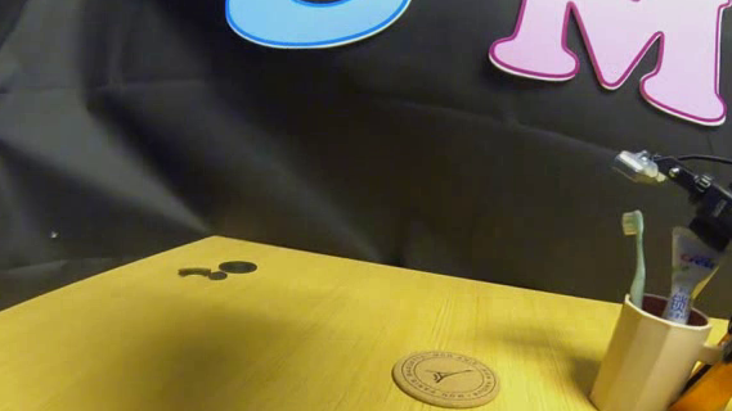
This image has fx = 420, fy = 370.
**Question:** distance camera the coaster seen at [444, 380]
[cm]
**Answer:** 30.1

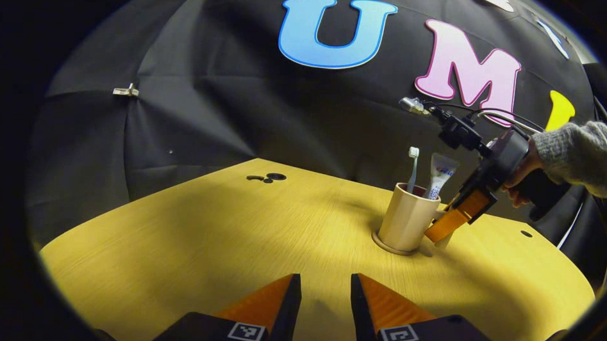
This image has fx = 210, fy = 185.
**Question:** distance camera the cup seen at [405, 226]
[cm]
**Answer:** 27.3

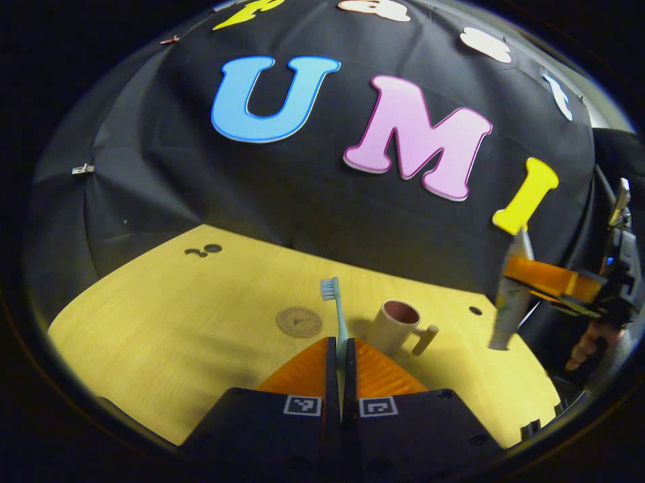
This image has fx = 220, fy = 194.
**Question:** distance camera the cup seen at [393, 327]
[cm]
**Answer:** 31.7

